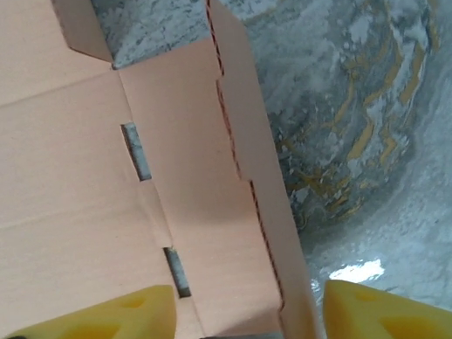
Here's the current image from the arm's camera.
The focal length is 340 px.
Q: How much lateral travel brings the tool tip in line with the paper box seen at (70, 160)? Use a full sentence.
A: Laterally, the paper box seen at (70, 160) lies away from the gripper tips by 6.3 cm left.
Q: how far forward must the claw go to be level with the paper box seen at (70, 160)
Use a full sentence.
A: Depth-wise, along the approach, the paper box seen at (70, 160) lies in front of the fingers by 4.0 cm.
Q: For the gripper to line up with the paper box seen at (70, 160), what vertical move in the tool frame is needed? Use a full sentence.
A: Looking through the wrist camera, the vertical separation between the gripper's forward line and the paper box seen at (70, 160) is 2.4 cm up.
